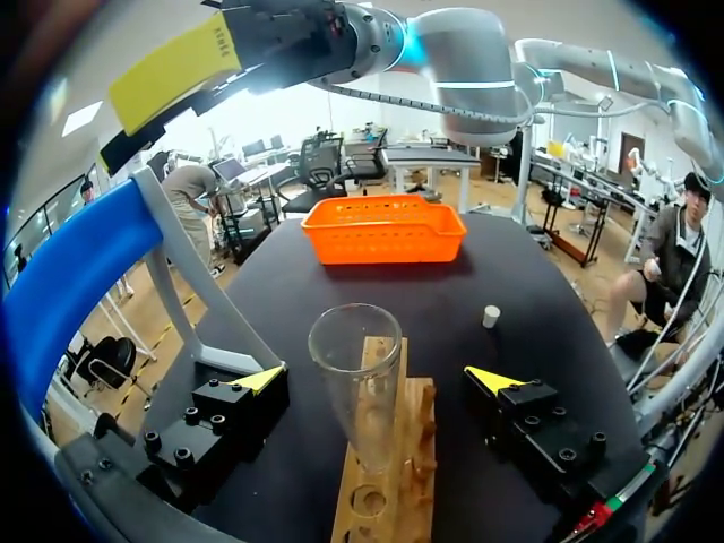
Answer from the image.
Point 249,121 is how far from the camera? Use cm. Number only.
400.2
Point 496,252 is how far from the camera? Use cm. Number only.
45.5
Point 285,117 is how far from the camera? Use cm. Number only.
402.8
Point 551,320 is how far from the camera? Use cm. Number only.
29.6
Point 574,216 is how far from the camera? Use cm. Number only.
263.2
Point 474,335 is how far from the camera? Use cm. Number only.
29.9
